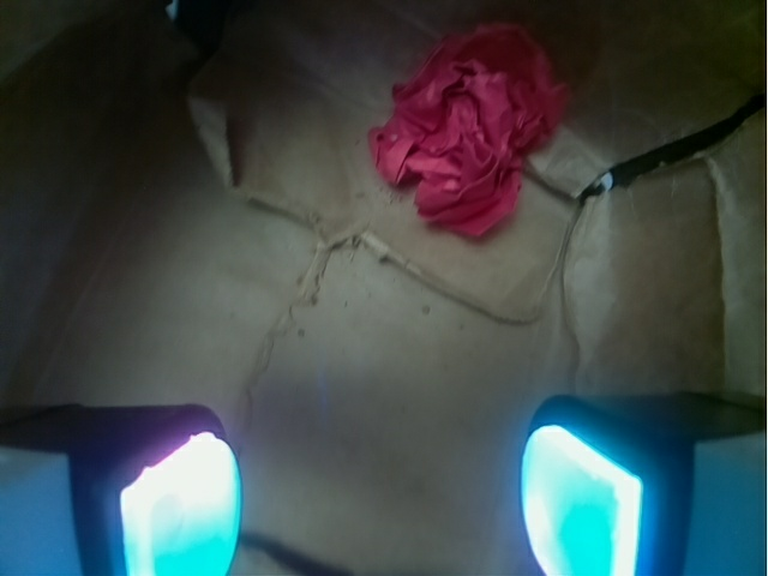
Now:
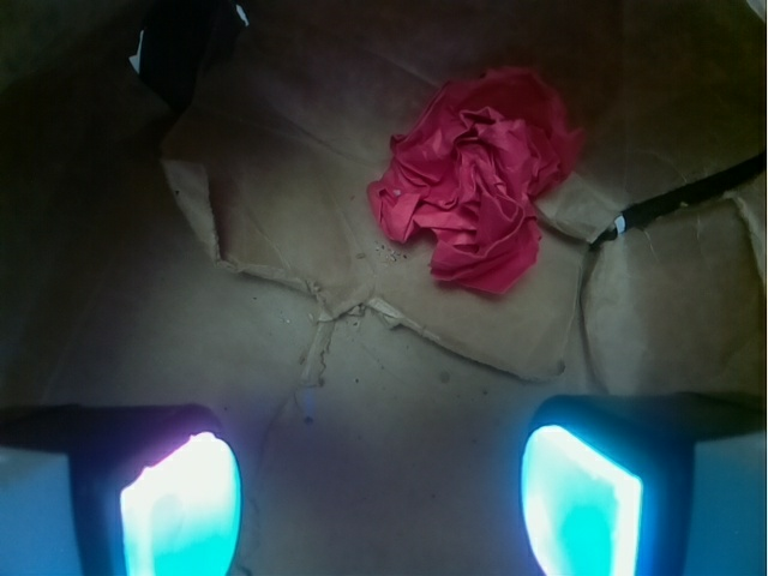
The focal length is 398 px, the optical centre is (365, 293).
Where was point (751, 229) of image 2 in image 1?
[718, 190]
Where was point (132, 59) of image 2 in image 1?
[168, 7]
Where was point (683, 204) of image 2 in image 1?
[662, 164]
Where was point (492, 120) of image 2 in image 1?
[475, 72]
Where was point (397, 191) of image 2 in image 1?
[394, 136]
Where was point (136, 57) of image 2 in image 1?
[172, 5]
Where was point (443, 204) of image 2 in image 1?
[434, 150]
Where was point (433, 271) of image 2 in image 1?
[419, 211]
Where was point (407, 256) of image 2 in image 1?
[402, 198]
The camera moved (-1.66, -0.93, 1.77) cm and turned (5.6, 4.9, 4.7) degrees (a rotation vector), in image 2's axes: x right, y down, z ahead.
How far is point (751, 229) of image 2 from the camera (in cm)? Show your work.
In image 1: (718, 190)
Lens distortion: too large to triangulate
Depth: about 9.9 cm
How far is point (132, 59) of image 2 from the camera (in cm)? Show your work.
In image 1: (168, 7)
Lens distortion: too large to triangulate
Depth: about 12.0 cm
